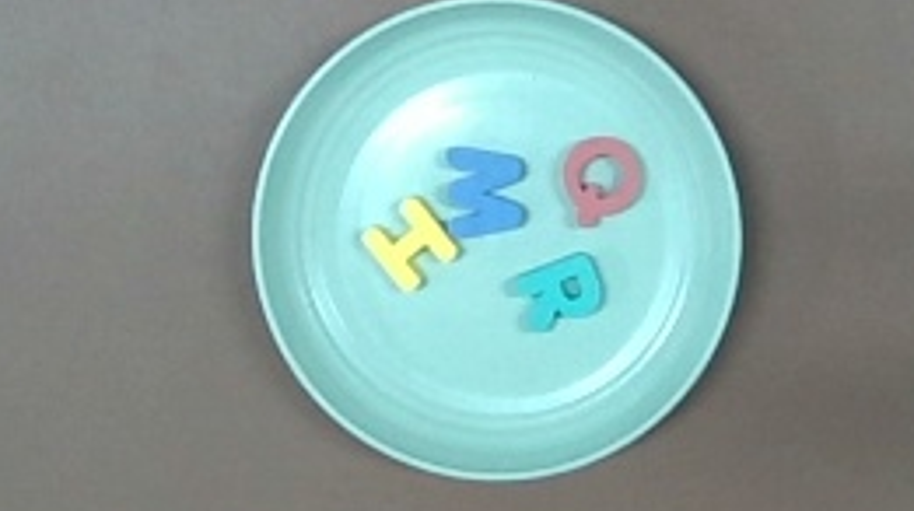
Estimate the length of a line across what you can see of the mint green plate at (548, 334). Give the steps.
Physical span ≈ 20.0 cm
Edge pixels: (253, 238), (740, 238)
Span in pixels = 740 - 253 = 487 px
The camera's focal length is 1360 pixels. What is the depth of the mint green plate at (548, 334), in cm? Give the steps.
Distance = focal length * physical span / span in pixels = 1360 * 20.0 / 487 = 55.9 cm
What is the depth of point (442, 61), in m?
0.560
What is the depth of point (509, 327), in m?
0.576
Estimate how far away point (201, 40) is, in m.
0.569
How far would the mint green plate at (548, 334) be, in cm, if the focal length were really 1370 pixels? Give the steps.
Distance = focal length * physical span / span in pixels = 1370 * 20.0 / 487 = 56.3 cm
